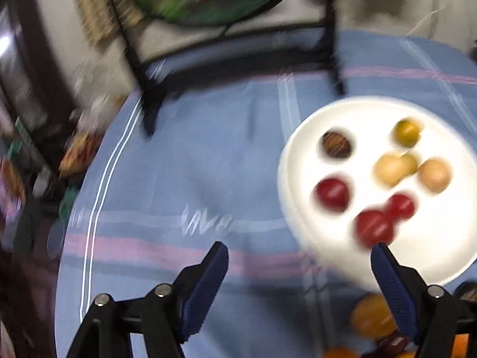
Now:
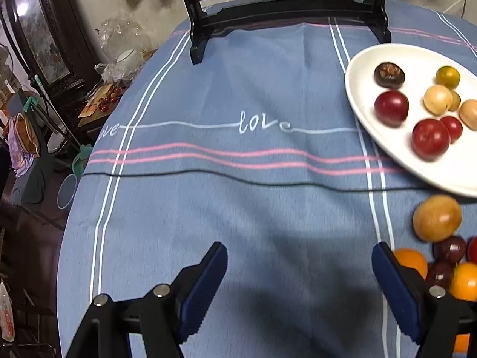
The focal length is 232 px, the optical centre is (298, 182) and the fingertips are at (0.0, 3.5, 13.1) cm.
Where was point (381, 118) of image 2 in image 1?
[322, 207]
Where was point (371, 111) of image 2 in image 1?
[311, 199]
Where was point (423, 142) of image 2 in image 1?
[366, 236]
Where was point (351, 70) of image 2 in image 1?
[290, 150]
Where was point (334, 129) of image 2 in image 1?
[275, 220]
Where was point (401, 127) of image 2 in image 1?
[346, 212]
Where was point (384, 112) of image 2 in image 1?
[324, 202]
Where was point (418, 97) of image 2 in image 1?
[369, 167]
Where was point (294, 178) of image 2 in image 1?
[233, 284]
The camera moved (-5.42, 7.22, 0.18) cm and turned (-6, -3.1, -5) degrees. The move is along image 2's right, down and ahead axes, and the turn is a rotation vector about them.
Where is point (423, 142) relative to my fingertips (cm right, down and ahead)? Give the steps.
Match in image 1: (366, 236)
Lens distortion: too large to triangulate
Estimated depth ≈ 19.9 cm
Right of the camera ≈ 12.1 cm
Down from the camera ≈ -3.9 cm
Offset = (right, down, depth) - fingertips = (12.1, -3.9, 19.9) - (0.0, 3.5, 13.1) = (12.1, -7.4, 6.8) cm
Between the fingers? no
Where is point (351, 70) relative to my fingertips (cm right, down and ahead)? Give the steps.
Match in image 1: (290, 150)
Lens distortion: too large to triangulate
Estimated depth ≈ 24.8 cm
Right of the camera ≈ 6.3 cm
Down from the camera ≈ -13.3 cm
Offset = (right, down, depth) - fingertips = (6.3, -13.3, 24.8) - (0.0, 3.5, 13.1) = (6.3, -16.8, 11.7) cm
Between the fingers? no
